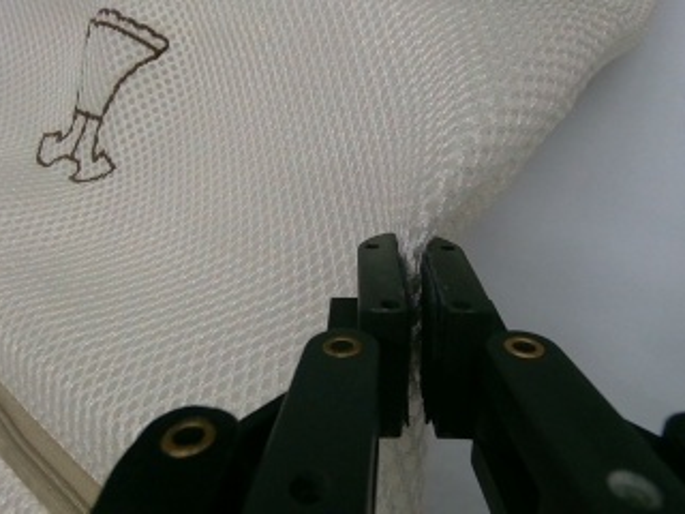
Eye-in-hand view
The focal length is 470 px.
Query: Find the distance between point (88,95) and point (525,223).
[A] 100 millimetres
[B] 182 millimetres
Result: B
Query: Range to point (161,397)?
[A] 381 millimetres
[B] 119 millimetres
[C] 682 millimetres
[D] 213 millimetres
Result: B
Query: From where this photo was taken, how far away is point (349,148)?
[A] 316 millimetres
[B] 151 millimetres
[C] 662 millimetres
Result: B
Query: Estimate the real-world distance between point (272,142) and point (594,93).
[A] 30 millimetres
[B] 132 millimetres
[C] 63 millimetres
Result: B
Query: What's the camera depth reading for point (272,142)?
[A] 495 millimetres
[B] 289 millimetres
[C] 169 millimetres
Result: C
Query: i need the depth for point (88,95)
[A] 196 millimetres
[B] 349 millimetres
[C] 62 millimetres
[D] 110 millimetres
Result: A
